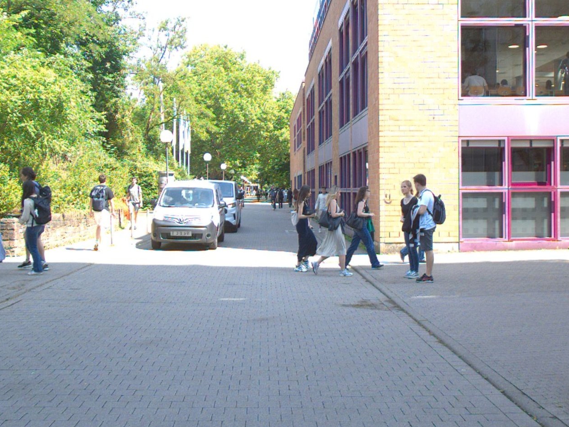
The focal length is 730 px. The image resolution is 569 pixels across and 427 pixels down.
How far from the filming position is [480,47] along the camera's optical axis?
28957 mm

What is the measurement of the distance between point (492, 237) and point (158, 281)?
369 inches

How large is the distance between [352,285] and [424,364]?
5.67 m

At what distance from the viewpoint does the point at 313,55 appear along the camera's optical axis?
139 feet

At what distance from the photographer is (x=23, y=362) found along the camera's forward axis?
656 centimetres

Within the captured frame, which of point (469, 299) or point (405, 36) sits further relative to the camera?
point (405, 36)

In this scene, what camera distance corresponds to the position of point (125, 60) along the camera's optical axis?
4245 cm

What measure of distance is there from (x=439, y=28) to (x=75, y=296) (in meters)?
11.5

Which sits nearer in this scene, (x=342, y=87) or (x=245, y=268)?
(x=245, y=268)

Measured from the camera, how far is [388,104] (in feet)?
59.4

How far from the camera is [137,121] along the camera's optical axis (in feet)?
193

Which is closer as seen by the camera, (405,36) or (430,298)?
(430,298)

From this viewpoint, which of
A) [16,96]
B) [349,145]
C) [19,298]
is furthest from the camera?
[349,145]

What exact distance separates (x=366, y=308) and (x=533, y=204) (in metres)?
10.1

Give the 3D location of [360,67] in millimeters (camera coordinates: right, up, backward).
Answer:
(2276, 4181, -21843)

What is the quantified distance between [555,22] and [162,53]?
38800 millimetres

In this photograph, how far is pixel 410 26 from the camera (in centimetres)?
1806

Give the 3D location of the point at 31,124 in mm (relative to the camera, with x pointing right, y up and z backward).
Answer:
(-5821, 1961, -16924)

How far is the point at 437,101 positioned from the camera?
59.6 ft

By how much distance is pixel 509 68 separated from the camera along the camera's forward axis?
3728 centimetres

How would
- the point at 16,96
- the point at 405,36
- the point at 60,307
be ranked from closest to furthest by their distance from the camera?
the point at 60,307
the point at 16,96
the point at 405,36

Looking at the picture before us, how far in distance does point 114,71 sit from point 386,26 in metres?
26.7

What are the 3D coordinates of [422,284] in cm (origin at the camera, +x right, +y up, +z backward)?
(232, -114, -1232)
